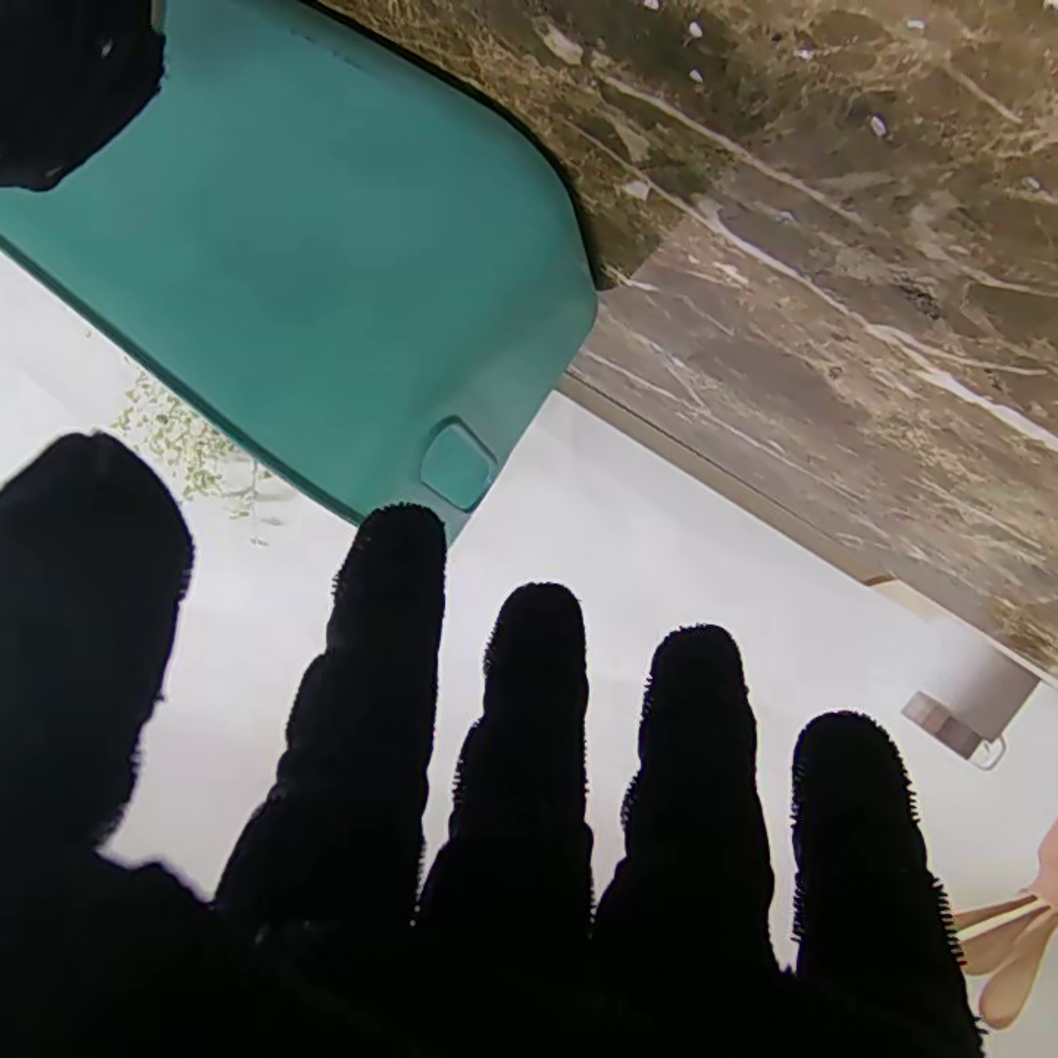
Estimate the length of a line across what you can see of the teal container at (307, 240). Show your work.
Real span: about 14.2 cm
Edge pixels: (184, 399), (441, 82)
Apparent span = sqrt((441 - 184)^2 + (399 - 82)^2) = 408 px
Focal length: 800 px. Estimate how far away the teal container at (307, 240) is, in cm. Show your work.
Depth = focal length * real span / apparent span = 800 * 14.2 / 408 = 27.8 cm
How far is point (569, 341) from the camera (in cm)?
36.8
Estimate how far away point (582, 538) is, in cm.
62.5
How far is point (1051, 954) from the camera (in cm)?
46.5
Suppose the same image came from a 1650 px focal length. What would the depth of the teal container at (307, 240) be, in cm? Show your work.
Depth = focal length * real span / apparent span = 1650 * 14.2 / 408 = 57.4 cm
